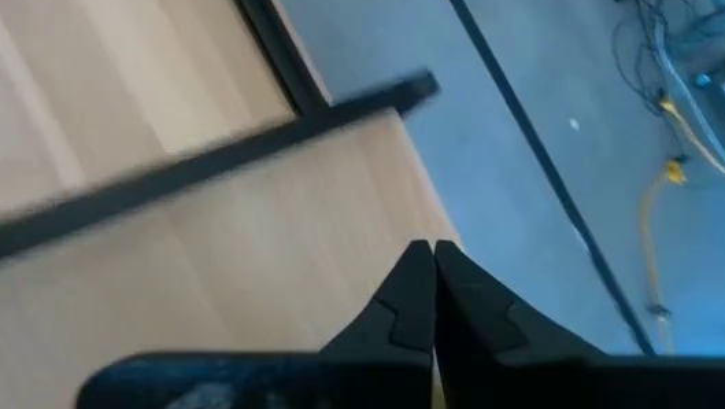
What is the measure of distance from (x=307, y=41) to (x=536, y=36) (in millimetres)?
1058

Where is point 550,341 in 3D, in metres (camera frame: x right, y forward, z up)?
(0.026, 0.060, -0.019)

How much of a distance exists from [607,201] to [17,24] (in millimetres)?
1982

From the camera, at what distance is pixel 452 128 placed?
1523 millimetres

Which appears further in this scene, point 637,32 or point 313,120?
point 637,32

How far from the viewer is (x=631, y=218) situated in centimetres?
186.1

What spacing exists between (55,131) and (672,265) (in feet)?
7.570

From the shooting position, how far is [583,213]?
1.730 meters

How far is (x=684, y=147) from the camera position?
2171 millimetres

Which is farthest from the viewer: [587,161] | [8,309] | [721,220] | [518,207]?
[721,220]

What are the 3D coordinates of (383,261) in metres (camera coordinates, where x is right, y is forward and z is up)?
(0.009, 0.190, -0.024)

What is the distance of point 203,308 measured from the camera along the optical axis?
0.157m

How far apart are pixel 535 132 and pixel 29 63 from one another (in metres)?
1.693

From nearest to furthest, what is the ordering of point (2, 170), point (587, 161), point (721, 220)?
point (2, 170), point (587, 161), point (721, 220)

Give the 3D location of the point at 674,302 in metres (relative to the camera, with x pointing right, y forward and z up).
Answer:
(1.374, 1.880, -0.431)

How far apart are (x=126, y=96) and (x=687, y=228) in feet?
8.021

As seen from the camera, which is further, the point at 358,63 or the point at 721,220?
the point at 721,220

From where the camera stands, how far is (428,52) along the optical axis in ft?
5.080

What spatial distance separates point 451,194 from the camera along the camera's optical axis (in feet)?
4.790

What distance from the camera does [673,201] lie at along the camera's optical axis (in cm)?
203.2

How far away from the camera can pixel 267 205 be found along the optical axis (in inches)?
6.87

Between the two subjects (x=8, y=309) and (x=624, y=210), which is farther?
(x=624, y=210)

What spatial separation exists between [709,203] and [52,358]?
275.6 centimetres
